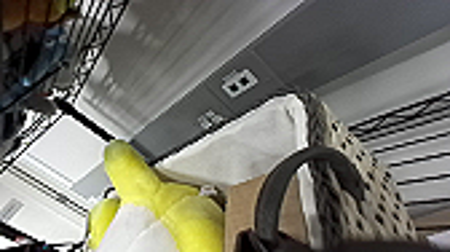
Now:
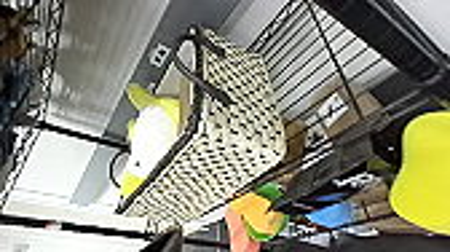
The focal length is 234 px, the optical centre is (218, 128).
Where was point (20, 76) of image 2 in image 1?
[50, 50]
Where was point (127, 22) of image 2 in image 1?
[213, 25]
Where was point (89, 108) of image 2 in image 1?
[126, 108]
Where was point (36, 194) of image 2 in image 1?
[43, 166]
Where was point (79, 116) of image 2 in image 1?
[111, 112]
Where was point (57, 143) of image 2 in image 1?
[79, 130]
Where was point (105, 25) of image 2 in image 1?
[184, 20]
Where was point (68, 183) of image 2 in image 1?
[76, 170]
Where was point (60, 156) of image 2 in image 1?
[77, 143]
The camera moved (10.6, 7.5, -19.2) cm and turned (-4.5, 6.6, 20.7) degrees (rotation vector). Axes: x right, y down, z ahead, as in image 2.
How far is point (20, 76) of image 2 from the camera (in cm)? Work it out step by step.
Same point in image 1: (50, 50)
Lens distortion: small
Corrected for the turn = (50, 50) rotated by (4.5, -6.6, -20.7) degrees = (-22, 99)
Parallax in x = -22 − 20 = -42 px
Pixels from centre = -22 − 218 = -240 px
Depth = (focal length × move right − pixels from centre × move ahead) ÷ parallax = (234 × 10.6 − (-240) × (-19.2)) ÷ (-42) = (2480.4 − 4608) ÷ (-42) = -2127.6 ÷ (-42) = 50.7 cm
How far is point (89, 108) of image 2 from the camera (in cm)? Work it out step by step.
Same point in image 1: (126, 108)
Lens distortion: small
Corrected for the turn = (126, 108) rotated by (4.5, -6.6, -20.7) degrees = (89, 129)
Parallax in y = 129 − 108 = 21 px
Pixels from centre = 129 − 128 = 1 px
Depth = (focal length × move down − pixels from centre × move ahead) ÷ parallax = (234 × 7.5 − 1 × (-19.2)) ÷ 21 = (1755 − (-19.2)) ÷ 21 = 1774.2 ÷ 21 = 84.5 cm
